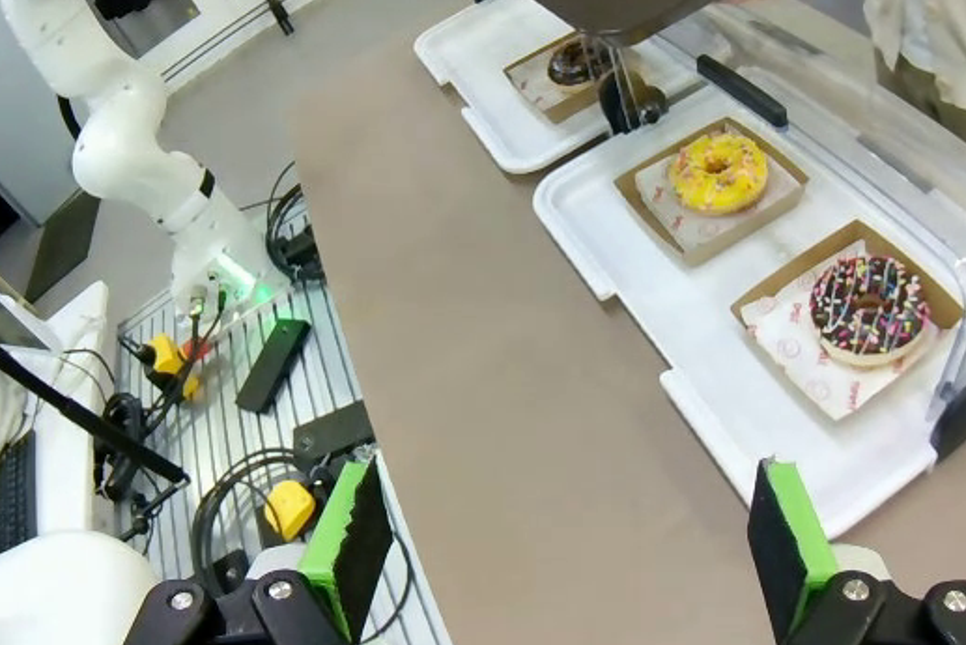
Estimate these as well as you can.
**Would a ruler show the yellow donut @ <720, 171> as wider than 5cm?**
Yes

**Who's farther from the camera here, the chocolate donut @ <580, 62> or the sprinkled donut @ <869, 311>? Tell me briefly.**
That would be the chocolate donut.

